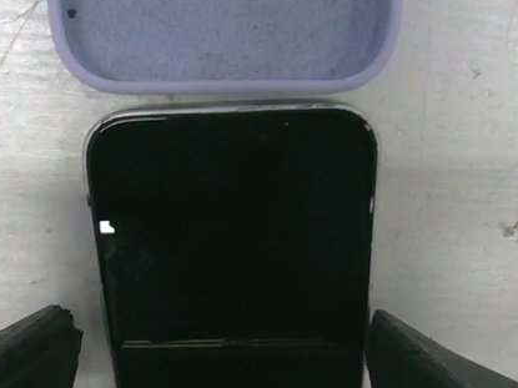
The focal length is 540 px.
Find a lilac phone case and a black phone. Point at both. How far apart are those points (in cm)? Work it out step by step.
Lilac phone case: pixel (221, 14), depth ≈ 12.2 cm
Black phone: pixel (231, 326), depth ≈ 14.8 cm
Offset in the image plane ≈ 7.4 cm
Depth offset = 14.8 − 12.2 = 2.6 cm
Distance = √(offset in the image plane² + depth offset²) = √(7.4² + 2.6²) = 7.8 cm
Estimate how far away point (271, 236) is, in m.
0.139
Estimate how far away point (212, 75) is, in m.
0.126
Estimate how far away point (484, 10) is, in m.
0.129
